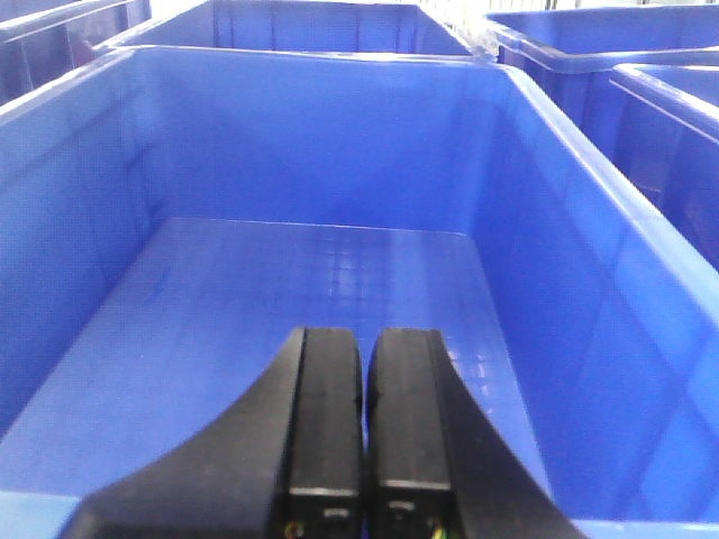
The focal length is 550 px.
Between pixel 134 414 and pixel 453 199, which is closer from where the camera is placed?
pixel 134 414

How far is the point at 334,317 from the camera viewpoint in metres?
0.41

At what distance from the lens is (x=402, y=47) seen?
0.93 metres

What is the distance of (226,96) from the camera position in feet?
1.55

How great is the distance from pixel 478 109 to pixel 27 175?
334 millimetres

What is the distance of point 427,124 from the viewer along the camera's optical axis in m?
0.47

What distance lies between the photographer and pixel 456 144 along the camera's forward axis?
480 mm

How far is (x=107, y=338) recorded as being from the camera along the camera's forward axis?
14.96 inches

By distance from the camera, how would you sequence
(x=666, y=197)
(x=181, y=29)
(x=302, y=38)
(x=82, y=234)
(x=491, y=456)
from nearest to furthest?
(x=491, y=456) → (x=82, y=234) → (x=666, y=197) → (x=181, y=29) → (x=302, y=38)

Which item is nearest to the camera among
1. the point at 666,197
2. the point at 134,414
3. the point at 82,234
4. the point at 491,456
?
the point at 491,456

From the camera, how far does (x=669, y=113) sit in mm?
427

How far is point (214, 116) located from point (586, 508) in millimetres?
395

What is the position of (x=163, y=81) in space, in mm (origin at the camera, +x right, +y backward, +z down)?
(-155, -468, -136)

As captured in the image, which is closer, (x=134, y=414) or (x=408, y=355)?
(x=408, y=355)

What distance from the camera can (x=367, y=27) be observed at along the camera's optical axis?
92.1 centimetres

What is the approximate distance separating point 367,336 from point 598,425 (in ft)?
0.58

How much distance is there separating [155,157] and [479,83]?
11.12 inches

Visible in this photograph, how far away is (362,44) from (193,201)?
1.746 ft

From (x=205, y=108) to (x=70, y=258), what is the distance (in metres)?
0.18

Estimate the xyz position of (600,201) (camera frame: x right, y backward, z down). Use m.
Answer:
(0.117, -0.258, -0.019)

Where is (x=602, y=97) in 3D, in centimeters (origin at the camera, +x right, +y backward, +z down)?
(24.4, -53.4, -13.9)

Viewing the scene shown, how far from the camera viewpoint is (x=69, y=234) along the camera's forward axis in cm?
36.4

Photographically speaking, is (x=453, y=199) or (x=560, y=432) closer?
(x=560, y=432)
